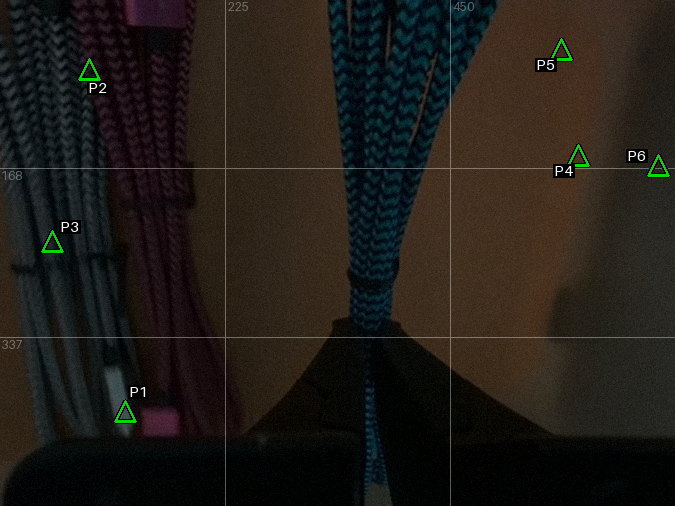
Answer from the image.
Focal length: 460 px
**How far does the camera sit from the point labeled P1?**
13.2 cm

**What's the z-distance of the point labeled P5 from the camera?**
18.4 cm

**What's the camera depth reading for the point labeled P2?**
10.8 cm

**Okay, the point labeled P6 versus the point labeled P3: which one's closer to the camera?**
the point labeled P3

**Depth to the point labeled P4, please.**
20.2 cm

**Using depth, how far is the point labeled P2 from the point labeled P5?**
17.2 cm

